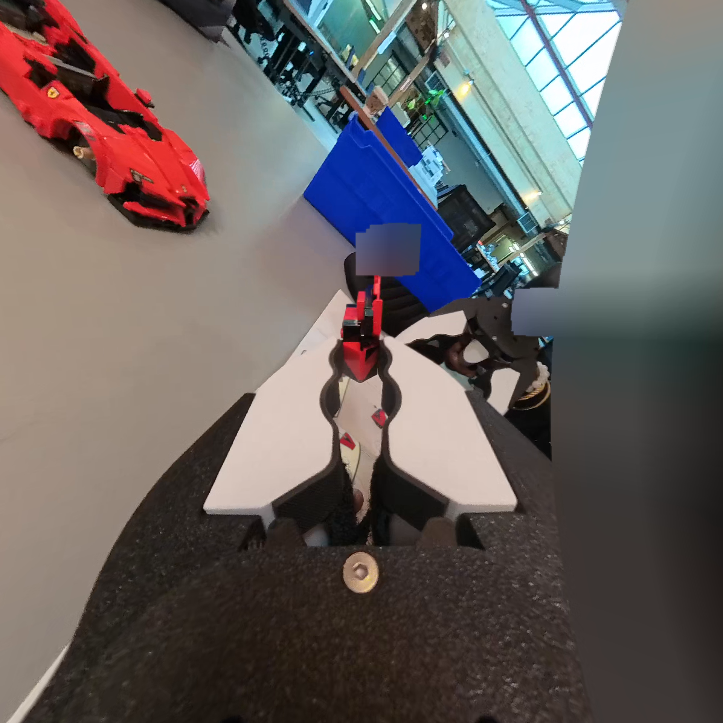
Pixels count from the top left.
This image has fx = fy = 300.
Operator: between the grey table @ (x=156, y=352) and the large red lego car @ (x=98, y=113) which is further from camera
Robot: large red lego car
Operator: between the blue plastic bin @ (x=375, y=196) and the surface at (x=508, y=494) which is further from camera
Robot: blue plastic bin @ (x=375, y=196)
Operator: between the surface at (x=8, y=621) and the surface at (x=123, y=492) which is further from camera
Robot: surface at (x=123, y=492)
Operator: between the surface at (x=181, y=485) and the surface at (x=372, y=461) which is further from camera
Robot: surface at (x=372, y=461)
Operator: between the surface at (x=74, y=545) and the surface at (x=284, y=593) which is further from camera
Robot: surface at (x=74, y=545)
